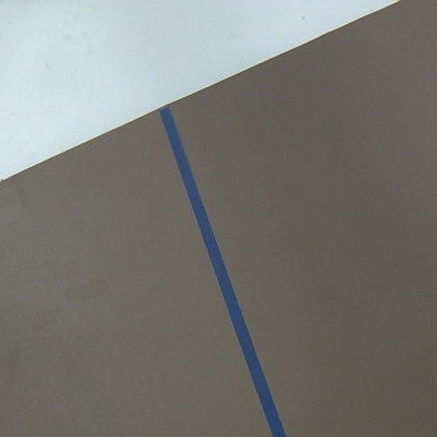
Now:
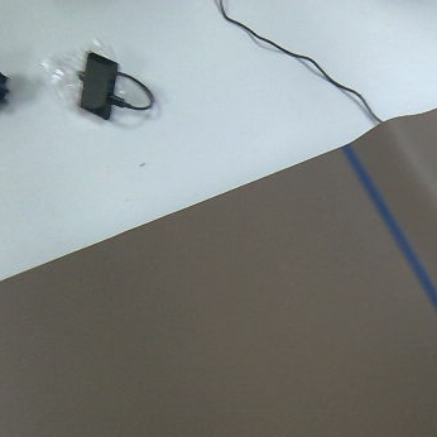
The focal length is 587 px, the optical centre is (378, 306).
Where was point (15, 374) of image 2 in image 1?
[236, 174]
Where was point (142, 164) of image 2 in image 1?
out of view
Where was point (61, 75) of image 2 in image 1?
out of view
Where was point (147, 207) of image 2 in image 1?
[326, 25]
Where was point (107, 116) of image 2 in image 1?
out of view
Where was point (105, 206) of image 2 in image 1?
[285, 26]
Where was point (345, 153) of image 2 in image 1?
out of view
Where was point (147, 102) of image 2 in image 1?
out of view
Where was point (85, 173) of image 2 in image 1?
out of view
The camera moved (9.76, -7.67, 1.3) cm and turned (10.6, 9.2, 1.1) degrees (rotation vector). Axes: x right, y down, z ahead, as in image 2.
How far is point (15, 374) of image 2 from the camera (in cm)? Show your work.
Match in image 1: (236, 174)
Lens distortion: small
Without the rotation = (236, 174) rotated by (-10.6, -9.2, -1.1) degrees = (134, 285)
Disparity in x = 134 - 15 = 119 px
Pixels from centre = 134 - 378 = -244 px
Depth = (focal length * move right - pixels from centre * move ahead) / disparity = (587 * 9.76 - (-244) * 1.3) / 119 = (5729.12 - (-317.2)) / 119 = 6046.32 / 119 = 50.8 cm
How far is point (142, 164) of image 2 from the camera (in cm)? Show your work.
Match in image 1: out of view, so can't triangulate
Estimated depth: about 72.6 cm
